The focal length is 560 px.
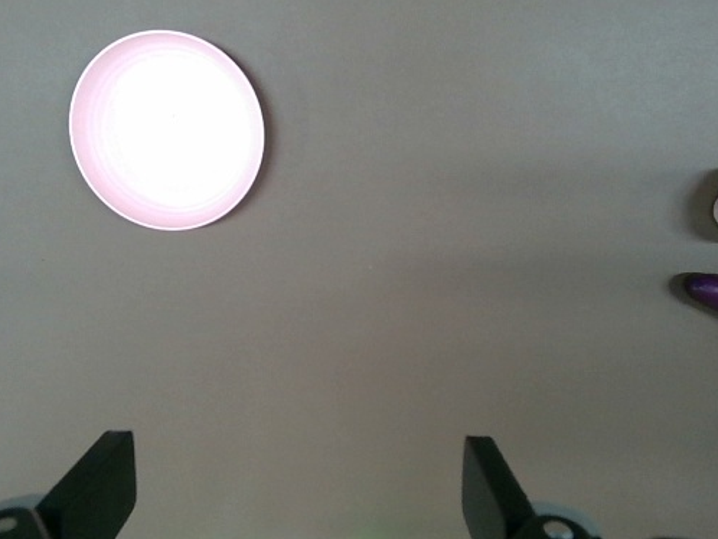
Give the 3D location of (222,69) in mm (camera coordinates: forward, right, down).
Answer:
(549, -137, -200)

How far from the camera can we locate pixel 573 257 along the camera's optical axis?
0.626 metres

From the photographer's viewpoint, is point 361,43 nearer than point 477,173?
Yes

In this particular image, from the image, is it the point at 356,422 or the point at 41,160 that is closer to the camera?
the point at 41,160

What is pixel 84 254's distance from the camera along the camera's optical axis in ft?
2.000

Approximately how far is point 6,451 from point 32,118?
0.411m

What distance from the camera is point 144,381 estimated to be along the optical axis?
0.653m

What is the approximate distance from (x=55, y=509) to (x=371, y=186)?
511 millimetres

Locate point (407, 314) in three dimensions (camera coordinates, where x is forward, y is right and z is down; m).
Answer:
(0.639, 0.054, 0.051)

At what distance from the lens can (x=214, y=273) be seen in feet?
2.032

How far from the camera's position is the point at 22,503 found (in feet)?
2.279

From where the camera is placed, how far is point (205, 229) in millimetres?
606

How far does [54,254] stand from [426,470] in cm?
50.6

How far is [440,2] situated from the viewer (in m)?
0.551

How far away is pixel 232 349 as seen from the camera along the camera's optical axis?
0.645 m

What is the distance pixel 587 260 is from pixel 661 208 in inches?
3.69

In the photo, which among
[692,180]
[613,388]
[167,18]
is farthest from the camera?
[613,388]

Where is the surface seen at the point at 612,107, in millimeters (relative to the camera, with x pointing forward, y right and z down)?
(584, 262, -168)

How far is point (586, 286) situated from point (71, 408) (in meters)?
0.620

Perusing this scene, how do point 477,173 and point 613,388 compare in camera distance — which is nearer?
point 477,173

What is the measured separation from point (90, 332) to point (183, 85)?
0.993 ft

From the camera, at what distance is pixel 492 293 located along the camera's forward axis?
634 mm

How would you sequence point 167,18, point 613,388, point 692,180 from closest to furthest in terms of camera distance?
point 167,18 < point 692,180 < point 613,388
